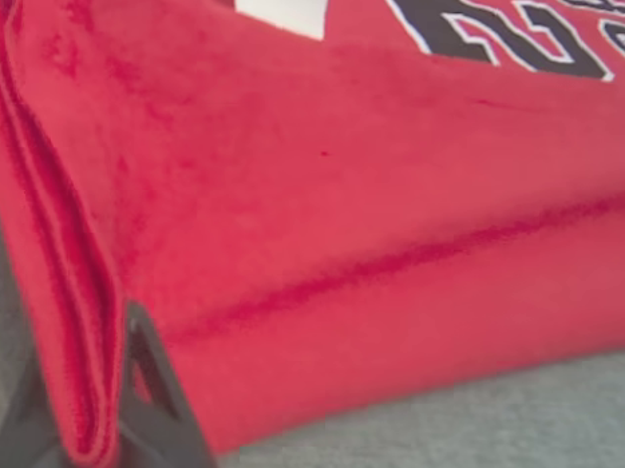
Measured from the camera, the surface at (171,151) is 0.123 metres away.
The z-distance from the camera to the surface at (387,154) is 0.154 metres.
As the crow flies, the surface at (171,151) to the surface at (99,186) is 0.022 metres.
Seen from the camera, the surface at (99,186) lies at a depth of 0.103 metres.
